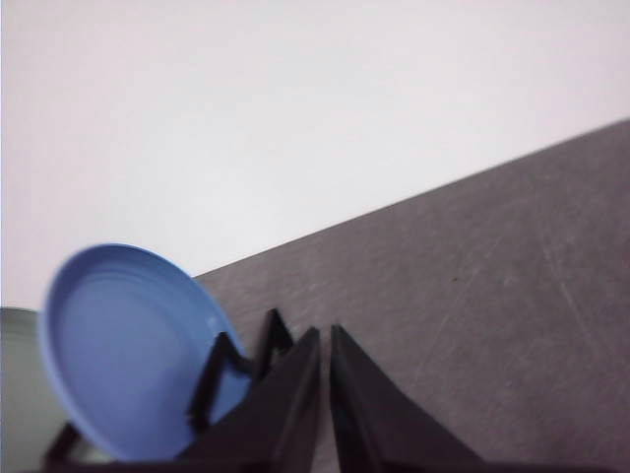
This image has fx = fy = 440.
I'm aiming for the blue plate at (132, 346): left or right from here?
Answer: Left.
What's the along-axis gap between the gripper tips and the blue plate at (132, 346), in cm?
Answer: 20.0 cm.
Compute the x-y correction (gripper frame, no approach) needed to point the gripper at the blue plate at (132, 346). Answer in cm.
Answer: Left 15.5 cm / down 14.2 cm.
